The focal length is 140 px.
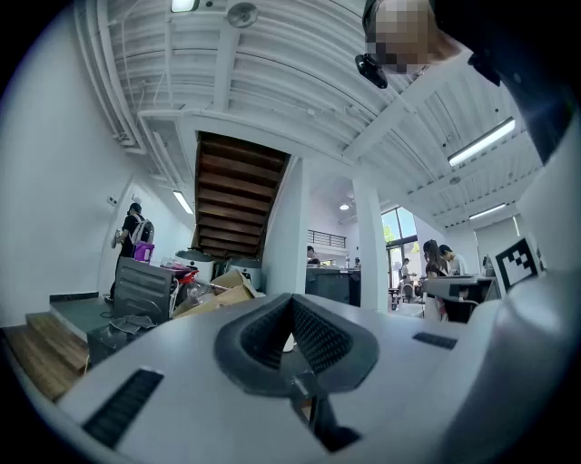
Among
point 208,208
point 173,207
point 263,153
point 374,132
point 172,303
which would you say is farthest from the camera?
point 173,207

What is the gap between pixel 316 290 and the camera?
130.5 cm

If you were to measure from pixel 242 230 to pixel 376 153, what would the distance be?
254.2 cm

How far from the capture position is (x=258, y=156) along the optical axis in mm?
1670

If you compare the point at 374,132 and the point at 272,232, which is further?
the point at 272,232

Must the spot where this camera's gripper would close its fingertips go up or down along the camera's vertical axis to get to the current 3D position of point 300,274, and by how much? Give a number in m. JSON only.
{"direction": "down", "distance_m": 0.350}

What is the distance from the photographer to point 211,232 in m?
2.42

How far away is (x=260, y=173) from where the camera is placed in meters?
1.86

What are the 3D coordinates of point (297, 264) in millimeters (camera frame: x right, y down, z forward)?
(61, 316, 1218)

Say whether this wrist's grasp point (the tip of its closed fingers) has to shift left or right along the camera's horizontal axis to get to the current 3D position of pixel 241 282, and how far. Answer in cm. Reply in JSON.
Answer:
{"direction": "left", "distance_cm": 47.6}

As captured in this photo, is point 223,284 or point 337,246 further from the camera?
point 337,246

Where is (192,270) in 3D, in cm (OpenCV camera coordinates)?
(-85.0, 35.9, 102.0)

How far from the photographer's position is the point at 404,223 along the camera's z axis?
5488 mm

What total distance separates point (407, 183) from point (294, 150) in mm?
2249

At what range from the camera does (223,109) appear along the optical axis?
3.598 feet

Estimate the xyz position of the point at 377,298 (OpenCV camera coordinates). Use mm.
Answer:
(900, 722, 1197)

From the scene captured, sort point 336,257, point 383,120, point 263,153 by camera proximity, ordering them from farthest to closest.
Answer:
1. point 336,257
2. point 263,153
3. point 383,120

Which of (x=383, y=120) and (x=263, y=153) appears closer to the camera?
(x=383, y=120)

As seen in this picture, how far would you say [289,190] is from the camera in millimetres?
1964

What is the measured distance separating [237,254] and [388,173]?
3.26 metres

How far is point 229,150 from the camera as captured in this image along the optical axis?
157.2 cm

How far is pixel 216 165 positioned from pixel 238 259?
1.35 metres

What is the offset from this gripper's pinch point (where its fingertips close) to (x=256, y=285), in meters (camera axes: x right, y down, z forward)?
(-0.469, 0.714, 1.636)

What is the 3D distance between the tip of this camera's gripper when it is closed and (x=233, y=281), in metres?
1.28

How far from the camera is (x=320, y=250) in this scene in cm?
611.5

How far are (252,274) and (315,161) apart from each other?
1.72 m

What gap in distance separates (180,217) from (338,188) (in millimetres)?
5302
